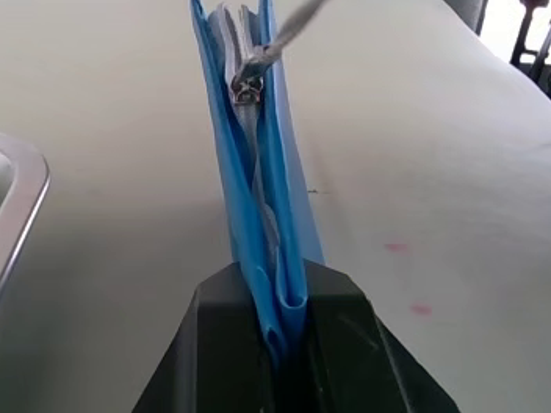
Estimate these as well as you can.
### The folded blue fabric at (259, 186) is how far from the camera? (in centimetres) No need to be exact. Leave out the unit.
10

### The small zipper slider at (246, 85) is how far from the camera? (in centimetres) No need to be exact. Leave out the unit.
11

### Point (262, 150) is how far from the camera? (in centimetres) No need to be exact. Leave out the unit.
10

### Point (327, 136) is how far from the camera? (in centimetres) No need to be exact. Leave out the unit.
31

